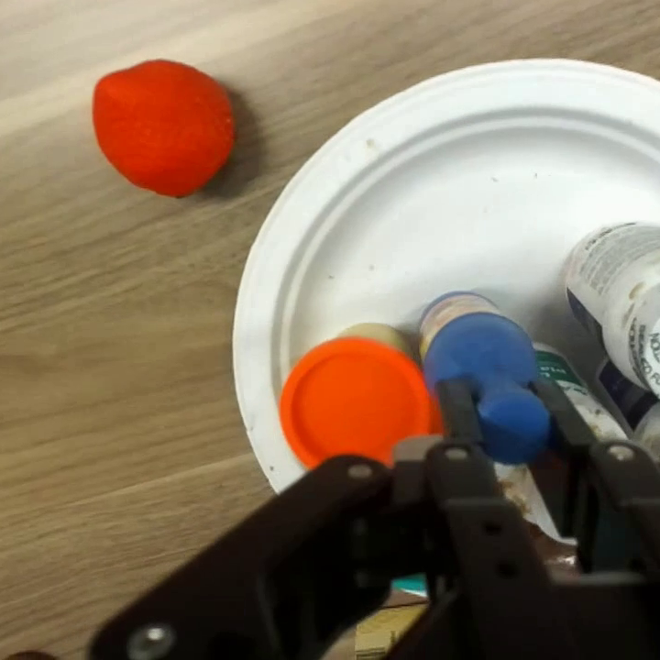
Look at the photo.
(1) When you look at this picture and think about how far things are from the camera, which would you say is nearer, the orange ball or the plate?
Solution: The orange ball
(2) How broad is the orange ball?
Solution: 44 millimeters
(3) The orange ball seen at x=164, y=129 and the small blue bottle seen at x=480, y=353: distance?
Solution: 120 millimeters
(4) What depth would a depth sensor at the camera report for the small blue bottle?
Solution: 181 millimeters
